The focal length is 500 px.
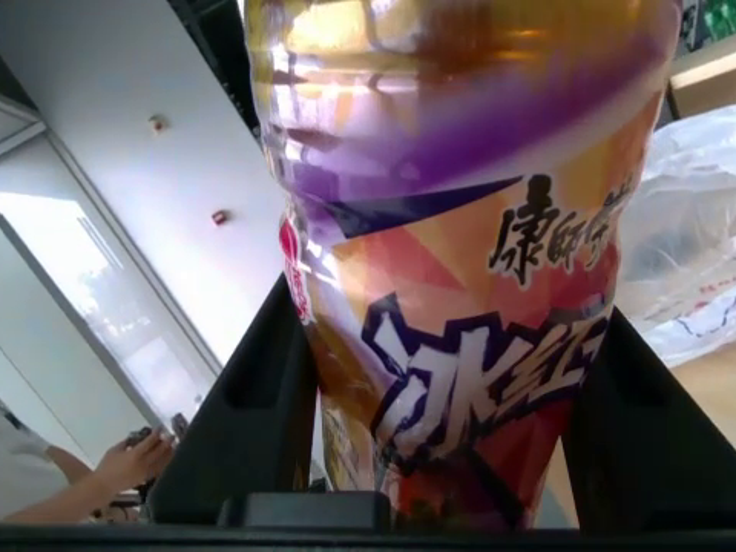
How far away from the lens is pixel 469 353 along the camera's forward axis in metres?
0.077

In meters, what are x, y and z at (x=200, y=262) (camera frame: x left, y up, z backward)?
(1.228, 0.093, -3.763)

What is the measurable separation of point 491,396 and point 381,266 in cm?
3.0

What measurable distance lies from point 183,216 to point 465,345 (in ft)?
13.032

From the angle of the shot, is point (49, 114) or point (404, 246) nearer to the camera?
point (404, 246)

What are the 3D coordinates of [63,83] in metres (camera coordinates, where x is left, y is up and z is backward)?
(2.142, 1.360, -3.632)

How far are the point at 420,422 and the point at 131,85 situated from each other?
4.213 m

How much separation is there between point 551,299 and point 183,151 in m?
4.025

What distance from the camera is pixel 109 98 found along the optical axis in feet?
12.046

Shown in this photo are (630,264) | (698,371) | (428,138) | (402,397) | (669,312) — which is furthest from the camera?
(630,264)

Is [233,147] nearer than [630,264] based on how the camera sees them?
No

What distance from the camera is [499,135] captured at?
6.0 cm

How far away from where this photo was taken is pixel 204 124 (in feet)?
12.287

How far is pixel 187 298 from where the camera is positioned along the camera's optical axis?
3.728 metres

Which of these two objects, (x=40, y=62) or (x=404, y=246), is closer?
(x=404, y=246)

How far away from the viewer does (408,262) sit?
70mm

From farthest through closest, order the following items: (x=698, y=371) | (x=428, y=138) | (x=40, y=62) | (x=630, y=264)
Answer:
(x=40, y=62) > (x=630, y=264) > (x=698, y=371) > (x=428, y=138)

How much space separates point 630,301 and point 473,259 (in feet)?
1.930

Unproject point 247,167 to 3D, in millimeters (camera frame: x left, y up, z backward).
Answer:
(878, 795, -3746)

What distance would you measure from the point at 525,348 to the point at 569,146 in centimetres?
3.2

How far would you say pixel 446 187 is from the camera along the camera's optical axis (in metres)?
0.064

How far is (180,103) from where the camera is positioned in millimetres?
3720

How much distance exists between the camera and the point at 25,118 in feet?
11.309
